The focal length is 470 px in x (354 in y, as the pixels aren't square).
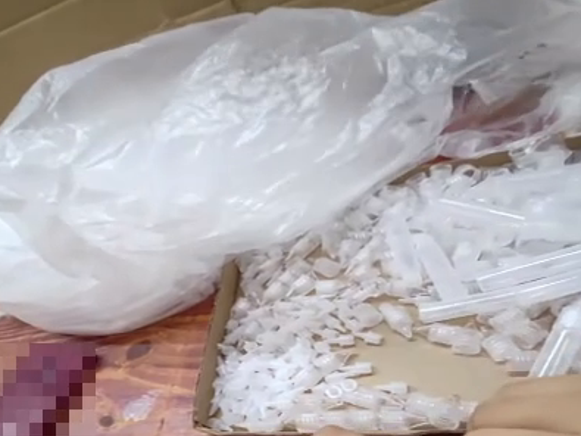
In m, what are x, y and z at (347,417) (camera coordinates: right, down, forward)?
(0.036, 0.157, 0.256)

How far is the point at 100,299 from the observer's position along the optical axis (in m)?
0.372

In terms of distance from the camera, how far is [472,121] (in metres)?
0.473

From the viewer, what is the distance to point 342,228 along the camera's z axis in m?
0.413

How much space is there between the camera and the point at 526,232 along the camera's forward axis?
31.9cm

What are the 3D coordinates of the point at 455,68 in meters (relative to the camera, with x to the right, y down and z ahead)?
(0.079, -0.087, 0.266)

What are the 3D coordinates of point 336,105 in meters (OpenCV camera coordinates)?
(0.022, -0.066, 0.261)

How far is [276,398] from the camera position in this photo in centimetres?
28.6

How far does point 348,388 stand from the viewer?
0.280m

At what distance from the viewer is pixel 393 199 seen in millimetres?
406

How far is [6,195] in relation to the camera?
0.256m

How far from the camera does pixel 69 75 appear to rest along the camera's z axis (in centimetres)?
28.8
